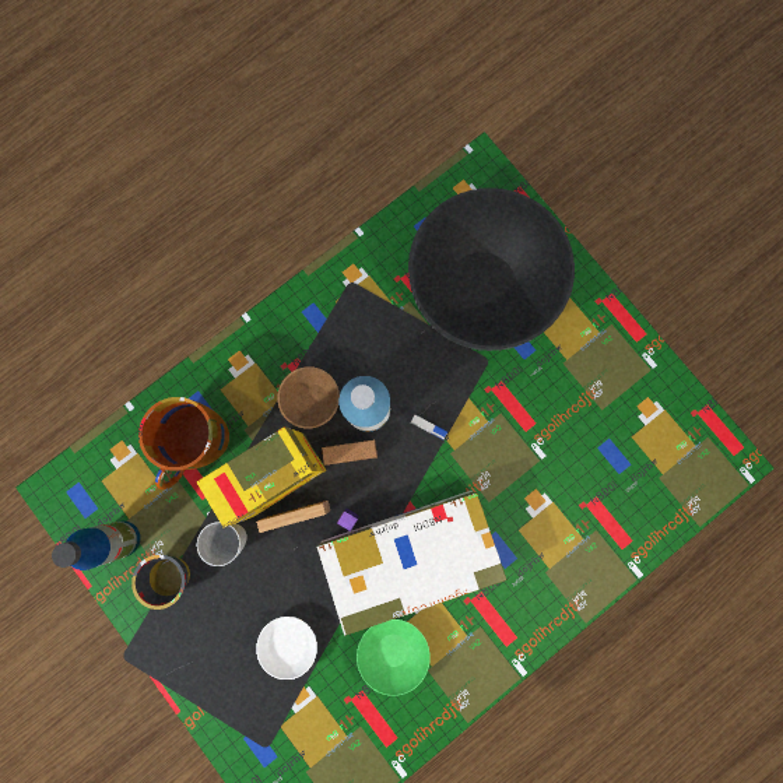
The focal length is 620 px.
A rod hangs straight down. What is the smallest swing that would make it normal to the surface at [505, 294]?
0°.

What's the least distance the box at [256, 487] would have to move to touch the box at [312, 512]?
11 millimeters.

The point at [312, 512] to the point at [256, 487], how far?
120 millimeters.

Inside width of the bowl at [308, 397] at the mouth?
86 millimeters.

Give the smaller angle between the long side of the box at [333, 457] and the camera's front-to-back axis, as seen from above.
83°.

